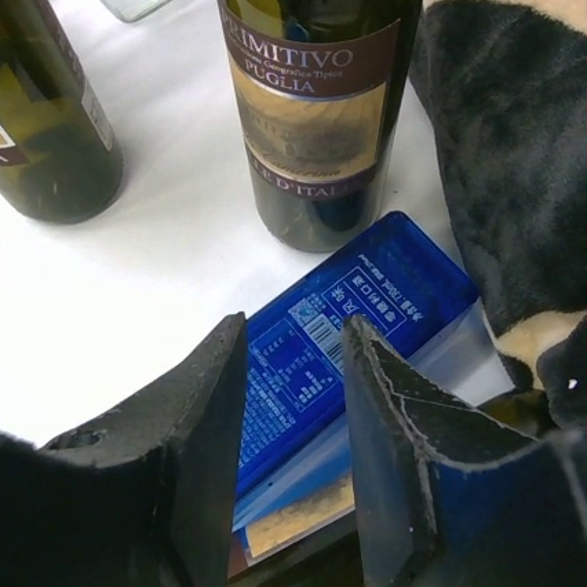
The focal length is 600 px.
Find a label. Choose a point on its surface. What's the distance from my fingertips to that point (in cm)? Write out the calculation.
Where the fingertips would meet: pixel (293, 325), depth: about 15.0 cm
Label: pixel (309, 84), depth: about 20.9 cm
Ahead = object depth - fingertip depth = 20.9 - 15.0 = 5.9 cm
Right of the fingertips: about 0.5 cm
Down from the fingertips: about -7.8 cm
Distance = sqrt(ahead^2 + right^2 + down^2) = sqrt(5.9^2 + 0.5^2 + (-7.8)^2) = 9.8 cm
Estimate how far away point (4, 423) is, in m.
0.312
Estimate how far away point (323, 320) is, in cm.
26.9
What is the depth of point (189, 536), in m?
0.074
